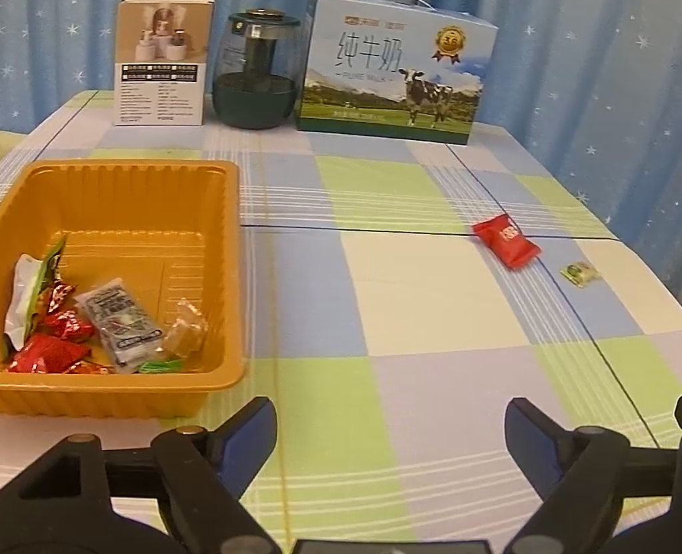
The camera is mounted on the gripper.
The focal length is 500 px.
Which is nearer to us in this shot, the ribbed orange plastic tray near (x=93, y=397) or the bench near (x=439, y=331)? ribbed orange plastic tray
Which is nearer to us in this shot, the spot at pixel (x=567, y=358) or the spot at pixel (x=88, y=425)? spot at pixel (x=88, y=425)
Which is nearer to us in this shot, the spot at pixel (x=655, y=91) or the spot at pixel (x=357, y=525)? spot at pixel (x=357, y=525)
Which is nearer to us in this shot, the spot at pixel (x=635, y=36) or the spot at pixel (x=120, y=421)? spot at pixel (x=120, y=421)
